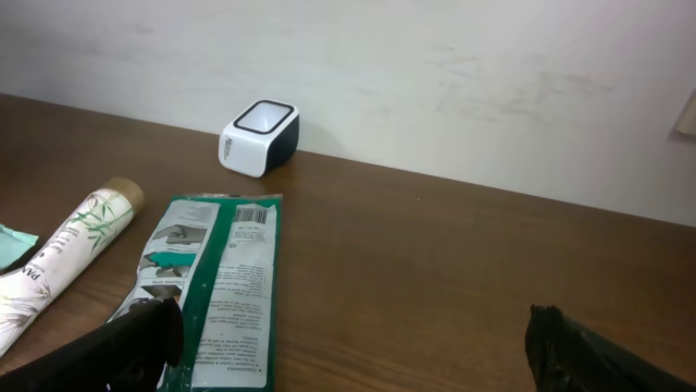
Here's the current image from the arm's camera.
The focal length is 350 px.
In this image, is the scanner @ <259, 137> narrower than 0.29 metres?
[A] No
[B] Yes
[B] Yes
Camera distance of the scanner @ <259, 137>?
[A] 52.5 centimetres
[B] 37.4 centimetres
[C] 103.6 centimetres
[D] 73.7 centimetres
[A] 52.5 centimetres
